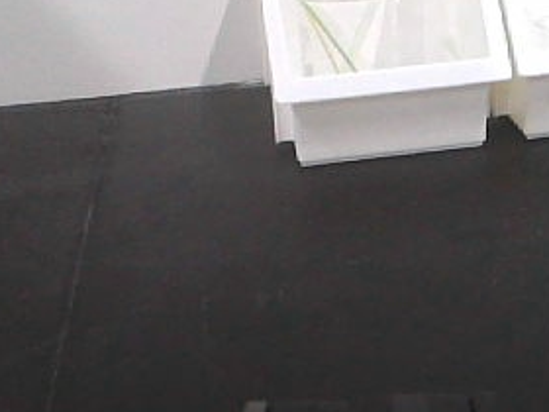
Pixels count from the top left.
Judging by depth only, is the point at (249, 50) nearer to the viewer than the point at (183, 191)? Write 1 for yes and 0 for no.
0
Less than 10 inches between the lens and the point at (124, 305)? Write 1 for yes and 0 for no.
0
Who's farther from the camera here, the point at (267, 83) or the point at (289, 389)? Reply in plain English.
Between the point at (267, 83) and the point at (289, 389), the object deeper in the scene is the point at (267, 83).
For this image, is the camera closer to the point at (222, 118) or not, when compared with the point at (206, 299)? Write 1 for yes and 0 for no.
0
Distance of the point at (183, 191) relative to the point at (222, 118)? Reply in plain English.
The actual distance between the point at (222, 118) and the point at (183, 191) is close to 5.3 inches.
